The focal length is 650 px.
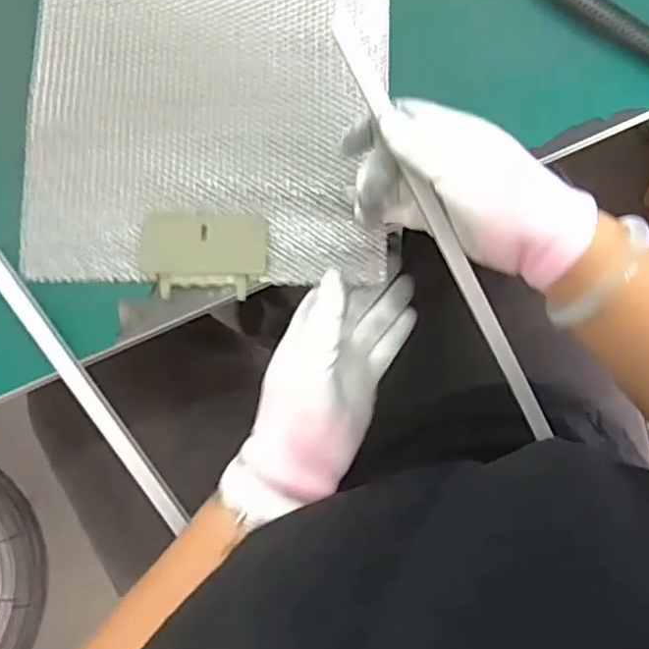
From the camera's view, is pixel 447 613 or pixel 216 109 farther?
pixel 216 109

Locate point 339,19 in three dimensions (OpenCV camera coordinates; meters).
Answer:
(0.009, -0.173, 0.358)

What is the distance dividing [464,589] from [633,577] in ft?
0.218

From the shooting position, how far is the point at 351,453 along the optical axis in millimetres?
423

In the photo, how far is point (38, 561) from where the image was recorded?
1.062 metres

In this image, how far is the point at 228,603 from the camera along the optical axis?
1.037ft

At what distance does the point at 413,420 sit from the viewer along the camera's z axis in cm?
54.7

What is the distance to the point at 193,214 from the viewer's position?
1.478 ft

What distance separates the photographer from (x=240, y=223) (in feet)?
1.471

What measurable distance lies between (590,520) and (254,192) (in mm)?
297

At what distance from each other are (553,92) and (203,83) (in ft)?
0.856

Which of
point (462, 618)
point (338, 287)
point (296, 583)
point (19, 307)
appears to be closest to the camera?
point (462, 618)

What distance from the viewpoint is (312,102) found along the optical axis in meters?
0.456

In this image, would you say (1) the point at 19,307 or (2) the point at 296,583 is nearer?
(2) the point at 296,583

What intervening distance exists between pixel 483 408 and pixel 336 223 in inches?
7.90

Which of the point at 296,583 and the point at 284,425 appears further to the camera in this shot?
the point at 284,425

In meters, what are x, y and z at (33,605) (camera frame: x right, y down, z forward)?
(-0.447, 0.432, 1.044)

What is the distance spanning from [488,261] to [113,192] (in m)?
0.261

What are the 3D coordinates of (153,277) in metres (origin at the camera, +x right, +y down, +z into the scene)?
(-0.117, -0.033, 0.449)

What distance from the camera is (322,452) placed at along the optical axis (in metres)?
0.397

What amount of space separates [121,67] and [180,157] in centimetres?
7.8

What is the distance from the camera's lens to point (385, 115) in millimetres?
366

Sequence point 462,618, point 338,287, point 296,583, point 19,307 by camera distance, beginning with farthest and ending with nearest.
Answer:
point 19,307, point 338,287, point 296,583, point 462,618
